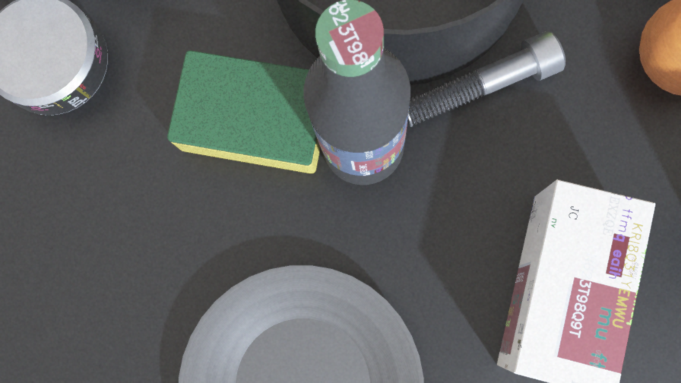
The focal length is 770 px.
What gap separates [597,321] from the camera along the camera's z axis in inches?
18.34

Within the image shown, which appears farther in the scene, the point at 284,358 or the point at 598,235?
the point at 284,358

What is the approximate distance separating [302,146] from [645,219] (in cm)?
22.7

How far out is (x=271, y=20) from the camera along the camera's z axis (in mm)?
585

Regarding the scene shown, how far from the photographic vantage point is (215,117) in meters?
0.538

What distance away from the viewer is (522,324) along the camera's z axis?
0.477 metres

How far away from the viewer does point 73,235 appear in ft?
1.862

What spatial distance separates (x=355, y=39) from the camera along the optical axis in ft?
1.108

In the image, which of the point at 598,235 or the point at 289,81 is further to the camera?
the point at 289,81

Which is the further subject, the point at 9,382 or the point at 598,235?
the point at 9,382

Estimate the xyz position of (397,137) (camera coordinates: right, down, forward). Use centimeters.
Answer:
(3.4, -3.2, 45.9)

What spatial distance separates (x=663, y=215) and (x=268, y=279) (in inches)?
11.15

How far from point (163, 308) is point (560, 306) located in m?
0.277

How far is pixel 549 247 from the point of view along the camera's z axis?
0.474 metres

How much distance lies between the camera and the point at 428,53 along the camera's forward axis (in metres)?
0.499

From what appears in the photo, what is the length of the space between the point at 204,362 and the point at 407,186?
0.190m

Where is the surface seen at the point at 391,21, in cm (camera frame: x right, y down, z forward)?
(3.8, -12.7, 57.5)
